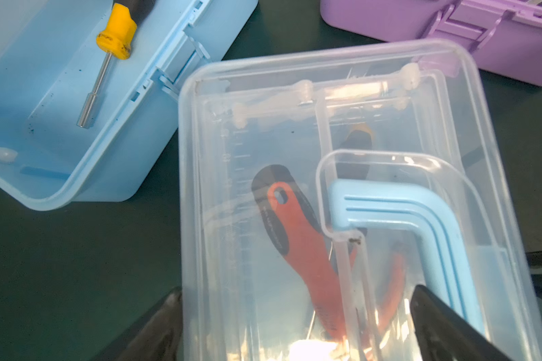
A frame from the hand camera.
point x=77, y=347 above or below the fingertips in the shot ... Below.
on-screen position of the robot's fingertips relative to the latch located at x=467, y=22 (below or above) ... Below.
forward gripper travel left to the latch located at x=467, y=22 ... 0.147 meters.
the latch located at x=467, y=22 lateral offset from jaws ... Right by 0.132 meters.
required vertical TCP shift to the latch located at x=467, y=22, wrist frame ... Up by 0.107 meters.
